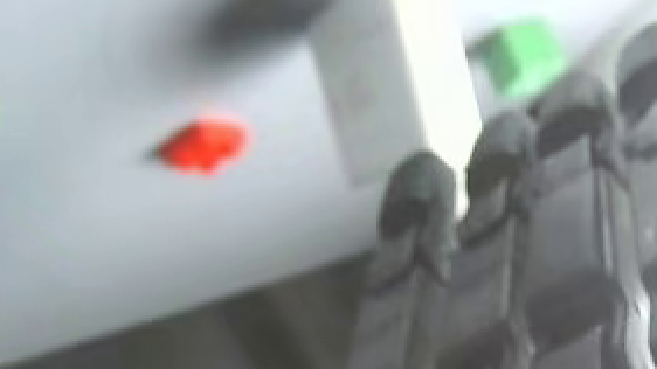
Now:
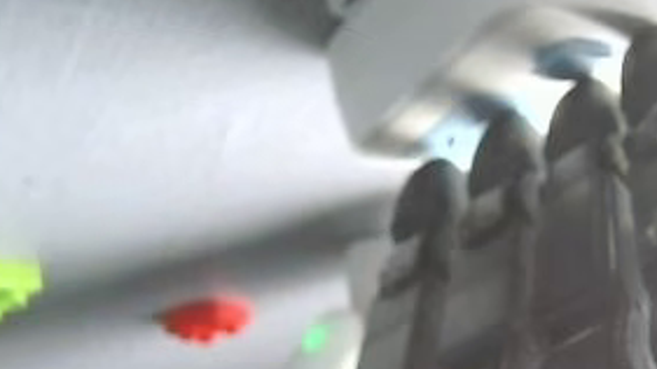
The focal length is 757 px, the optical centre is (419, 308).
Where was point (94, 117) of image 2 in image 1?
out of view
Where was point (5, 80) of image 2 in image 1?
out of view
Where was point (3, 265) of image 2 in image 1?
out of view
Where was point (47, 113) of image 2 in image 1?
out of view
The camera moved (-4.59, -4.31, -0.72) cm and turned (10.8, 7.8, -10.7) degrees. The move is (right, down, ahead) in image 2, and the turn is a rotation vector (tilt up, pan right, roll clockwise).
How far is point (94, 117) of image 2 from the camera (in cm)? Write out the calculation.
Same point in image 1: out of view, so can't triangulate
Depth by eye ≈ 19.0 cm
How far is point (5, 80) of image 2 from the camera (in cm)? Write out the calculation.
Same point in image 1: out of view, so can't triangulate
Depth by eye ≈ 16.6 cm
